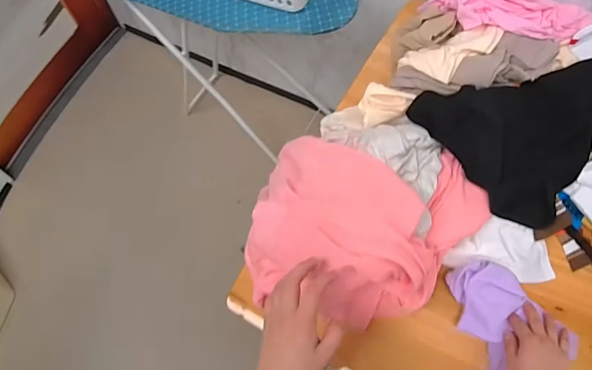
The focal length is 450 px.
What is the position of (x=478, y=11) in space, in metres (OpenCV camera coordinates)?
(0.301, -0.293, 0.663)

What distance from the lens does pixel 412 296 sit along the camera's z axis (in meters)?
0.609

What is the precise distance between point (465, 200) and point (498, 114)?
13.7 centimetres

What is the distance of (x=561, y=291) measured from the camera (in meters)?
0.606

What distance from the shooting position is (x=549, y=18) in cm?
63.9

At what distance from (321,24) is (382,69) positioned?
6.37 inches

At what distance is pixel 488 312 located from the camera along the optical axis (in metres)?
0.587

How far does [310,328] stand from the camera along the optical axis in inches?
18.35

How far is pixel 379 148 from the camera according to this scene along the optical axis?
1.982 feet

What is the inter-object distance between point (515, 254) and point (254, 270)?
16.13 inches

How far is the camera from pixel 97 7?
193.5 cm

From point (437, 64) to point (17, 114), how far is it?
6.211 ft

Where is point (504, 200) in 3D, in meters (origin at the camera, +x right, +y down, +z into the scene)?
(0.303, 0.027, 0.601)

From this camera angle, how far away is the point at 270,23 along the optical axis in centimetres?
87.0

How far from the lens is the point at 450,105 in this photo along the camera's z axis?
0.576 m

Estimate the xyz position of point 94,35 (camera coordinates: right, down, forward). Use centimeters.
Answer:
(-106.2, -70.9, 201.7)

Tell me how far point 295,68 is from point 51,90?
4.258ft
